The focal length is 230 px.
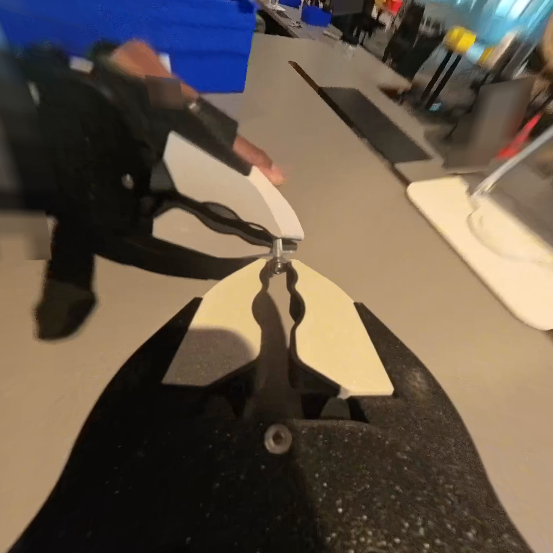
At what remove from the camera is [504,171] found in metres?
0.31

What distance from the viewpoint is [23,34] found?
240 millimetres

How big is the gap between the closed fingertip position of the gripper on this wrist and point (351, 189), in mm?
216

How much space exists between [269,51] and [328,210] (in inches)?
19.75

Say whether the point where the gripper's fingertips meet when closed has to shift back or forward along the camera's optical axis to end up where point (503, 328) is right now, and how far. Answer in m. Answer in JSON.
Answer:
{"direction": "forward", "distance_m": 0.083}

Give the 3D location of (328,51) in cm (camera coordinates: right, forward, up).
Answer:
(13.6, 61.0, 59.1)

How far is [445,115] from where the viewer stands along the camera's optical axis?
12.194 feet

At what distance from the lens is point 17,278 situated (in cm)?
17.3

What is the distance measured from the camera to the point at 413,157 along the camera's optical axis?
38.2cm

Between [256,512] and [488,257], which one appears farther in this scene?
[488,257]

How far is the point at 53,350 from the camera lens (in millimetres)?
154

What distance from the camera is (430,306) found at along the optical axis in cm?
22.5

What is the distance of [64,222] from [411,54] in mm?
3266

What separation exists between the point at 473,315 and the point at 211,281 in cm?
25.3

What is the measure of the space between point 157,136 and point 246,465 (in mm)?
130

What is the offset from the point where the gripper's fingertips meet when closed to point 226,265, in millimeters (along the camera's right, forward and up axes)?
(-45, 68, -1)

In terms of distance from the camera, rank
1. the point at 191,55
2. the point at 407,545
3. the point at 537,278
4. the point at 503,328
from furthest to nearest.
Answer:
the point at 191,55, the point at 537,278, the point at 503,328, the point at 407,545

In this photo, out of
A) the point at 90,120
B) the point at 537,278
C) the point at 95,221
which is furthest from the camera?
the point at 537,278

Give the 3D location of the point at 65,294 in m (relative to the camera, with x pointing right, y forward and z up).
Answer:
(-0.157, 0.173, -0.013)

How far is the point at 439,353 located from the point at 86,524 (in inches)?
9.30

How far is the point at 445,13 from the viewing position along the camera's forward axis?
438.9cm

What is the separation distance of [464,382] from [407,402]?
0.18m

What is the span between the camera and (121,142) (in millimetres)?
108

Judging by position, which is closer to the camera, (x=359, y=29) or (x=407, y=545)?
(x=407, y=545)

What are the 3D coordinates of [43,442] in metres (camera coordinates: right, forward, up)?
(-0.130, 0.130, -0.093)

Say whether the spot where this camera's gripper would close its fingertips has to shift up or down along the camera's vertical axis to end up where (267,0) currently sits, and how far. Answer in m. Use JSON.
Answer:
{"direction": "up", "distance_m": 3.096}

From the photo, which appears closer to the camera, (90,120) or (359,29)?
(90,120)
